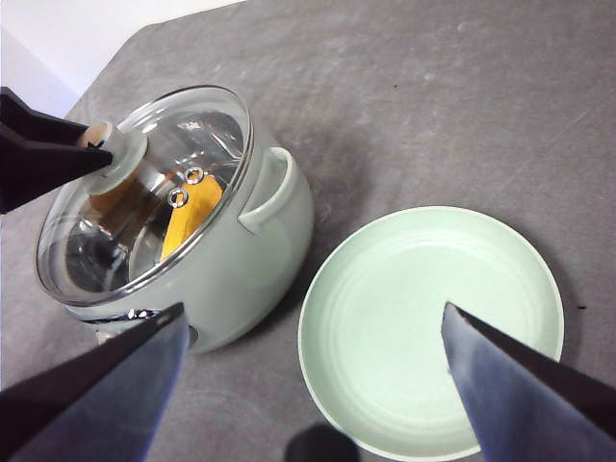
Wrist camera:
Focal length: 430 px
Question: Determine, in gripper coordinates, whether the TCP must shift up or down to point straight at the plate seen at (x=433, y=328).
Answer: down

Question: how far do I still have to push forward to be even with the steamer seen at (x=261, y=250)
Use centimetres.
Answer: 21.4 centimetres

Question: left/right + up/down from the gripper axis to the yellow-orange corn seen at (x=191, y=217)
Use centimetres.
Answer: left by 12.0 centimetres, down by 6.8 centimetres

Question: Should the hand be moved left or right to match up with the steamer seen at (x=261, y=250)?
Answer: left

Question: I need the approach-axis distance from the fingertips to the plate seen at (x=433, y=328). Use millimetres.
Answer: 174 millimetres

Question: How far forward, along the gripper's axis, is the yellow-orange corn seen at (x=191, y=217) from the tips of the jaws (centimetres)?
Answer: 28.2 centimetres

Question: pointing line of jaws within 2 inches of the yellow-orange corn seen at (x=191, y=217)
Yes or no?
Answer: no

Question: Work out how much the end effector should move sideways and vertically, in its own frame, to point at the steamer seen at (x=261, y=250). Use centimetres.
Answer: left by 4.5 centimetres, down by 7.4 centimetres

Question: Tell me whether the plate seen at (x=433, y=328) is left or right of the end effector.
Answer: right

